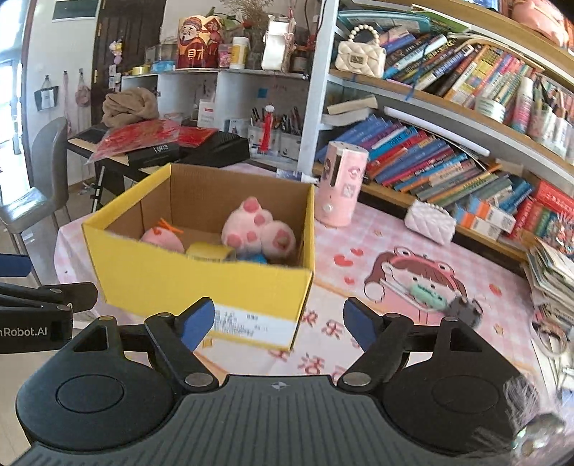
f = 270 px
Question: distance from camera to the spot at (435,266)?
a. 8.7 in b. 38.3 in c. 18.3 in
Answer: c

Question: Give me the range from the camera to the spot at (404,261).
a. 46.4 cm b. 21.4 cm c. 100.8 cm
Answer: a

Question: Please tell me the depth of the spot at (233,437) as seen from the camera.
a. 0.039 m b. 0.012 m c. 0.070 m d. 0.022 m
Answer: a

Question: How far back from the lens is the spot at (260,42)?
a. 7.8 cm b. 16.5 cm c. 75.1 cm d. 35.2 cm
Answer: c

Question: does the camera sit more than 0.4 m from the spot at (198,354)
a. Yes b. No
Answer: b

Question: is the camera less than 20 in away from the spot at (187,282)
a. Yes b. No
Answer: a

